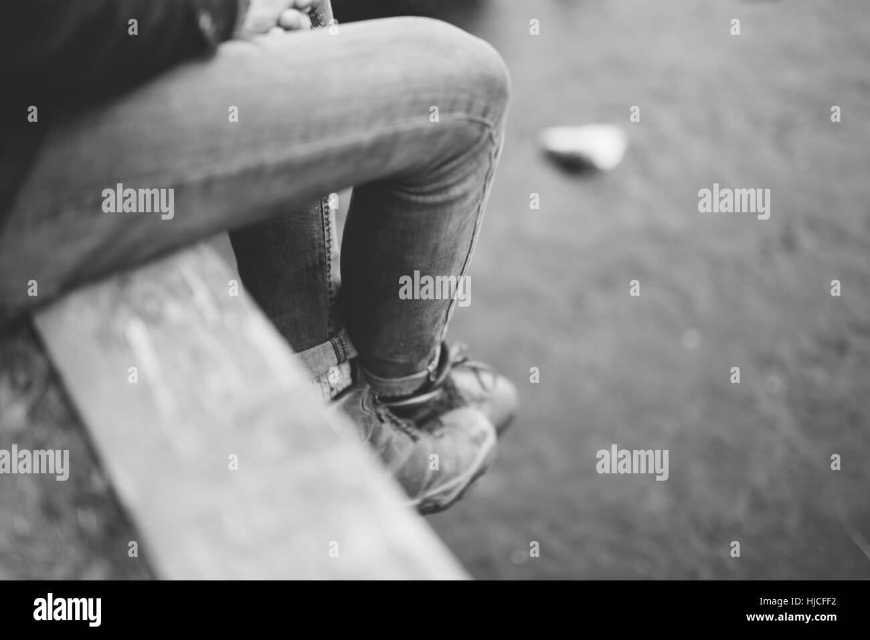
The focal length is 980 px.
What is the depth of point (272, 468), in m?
0.957
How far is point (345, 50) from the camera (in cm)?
109.9
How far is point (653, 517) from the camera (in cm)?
222.5
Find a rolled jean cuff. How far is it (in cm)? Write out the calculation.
Position in the image: (402, 381)
Edges: (369, 385), (437, 367)
Span in the image = sqrt((437 - 369)^2 + (385 - 367)^2) = 70 px
Real span: about 10.8 cm
Distance = focal length * real span / span in the image = 980 * 10.8 / 70 = 151.2 cm
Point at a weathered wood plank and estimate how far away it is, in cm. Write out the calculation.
Position in the image: (223, 420)
Edges: (69, 294), (463, 576)
Span in the image = sqrt((463 - 69)^2 + (576 - 294)^2) = 485 px
Real span: about 47.8 cm
Distance = focal length * real span / span in the image = 980 * 47.8 / 485 = 96.6 cm
